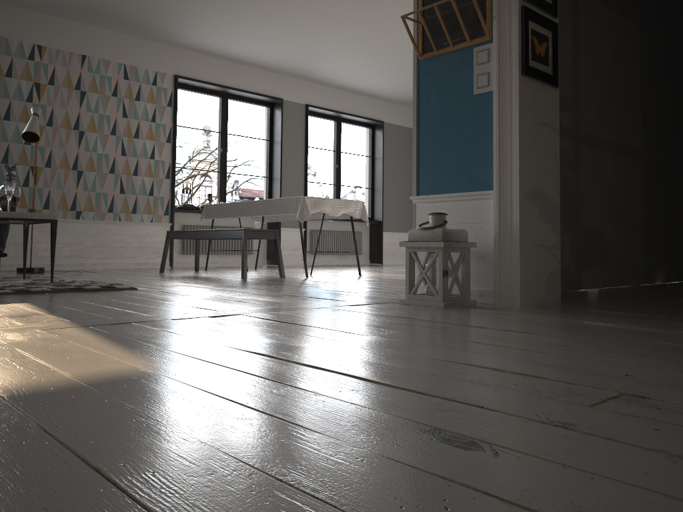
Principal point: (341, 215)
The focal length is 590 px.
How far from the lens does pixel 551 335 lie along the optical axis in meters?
1.99

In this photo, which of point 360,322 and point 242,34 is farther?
point 242,34

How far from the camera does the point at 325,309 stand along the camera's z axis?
9.11 ft

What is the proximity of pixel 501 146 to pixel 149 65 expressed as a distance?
6079mm

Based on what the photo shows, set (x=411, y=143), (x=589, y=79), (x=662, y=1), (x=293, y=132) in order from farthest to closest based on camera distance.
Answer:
(x=411, y=143)
(x=293, y=132)
(x=662, y=1)
(x=589, y=79)

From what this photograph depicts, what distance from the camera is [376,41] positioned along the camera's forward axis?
25.3ft

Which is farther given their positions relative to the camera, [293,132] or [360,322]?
[293,132]

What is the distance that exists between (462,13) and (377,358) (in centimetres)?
237

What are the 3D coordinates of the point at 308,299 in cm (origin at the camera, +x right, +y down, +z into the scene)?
(-19, 47, 332)

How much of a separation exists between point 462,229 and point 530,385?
2.01m

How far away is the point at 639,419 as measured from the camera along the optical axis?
1004 mm

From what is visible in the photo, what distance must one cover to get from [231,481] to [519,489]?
347 mm

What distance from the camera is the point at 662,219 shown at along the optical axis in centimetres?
546

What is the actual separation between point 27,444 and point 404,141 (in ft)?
35.0

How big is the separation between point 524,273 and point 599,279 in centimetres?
191

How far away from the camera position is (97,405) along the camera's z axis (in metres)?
1.06

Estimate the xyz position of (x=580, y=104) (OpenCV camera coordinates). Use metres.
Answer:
(1.78, -0.83, 4.40)

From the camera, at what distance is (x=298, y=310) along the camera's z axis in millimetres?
2698

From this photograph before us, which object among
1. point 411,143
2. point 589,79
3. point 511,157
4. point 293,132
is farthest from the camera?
point 411,143

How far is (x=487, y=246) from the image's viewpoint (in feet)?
10.2

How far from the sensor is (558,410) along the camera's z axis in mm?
1053

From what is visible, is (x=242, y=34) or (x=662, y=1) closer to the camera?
(x=662, y=1)

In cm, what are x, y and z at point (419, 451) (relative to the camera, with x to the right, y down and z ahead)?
(11, 33, 83)
